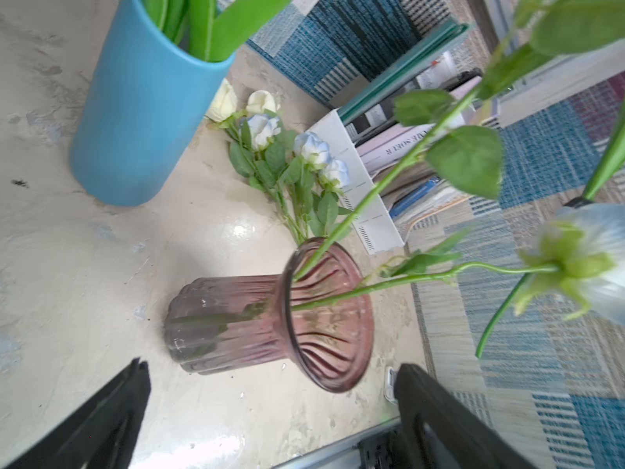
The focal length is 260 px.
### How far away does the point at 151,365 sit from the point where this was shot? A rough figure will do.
0.26 metres.

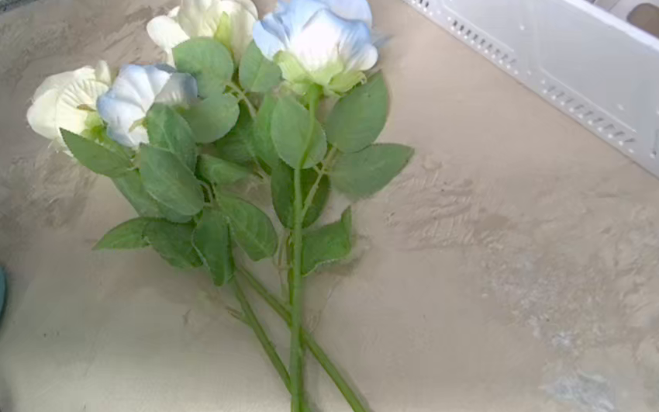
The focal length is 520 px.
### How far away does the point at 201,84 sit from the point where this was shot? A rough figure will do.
0.39 metres.

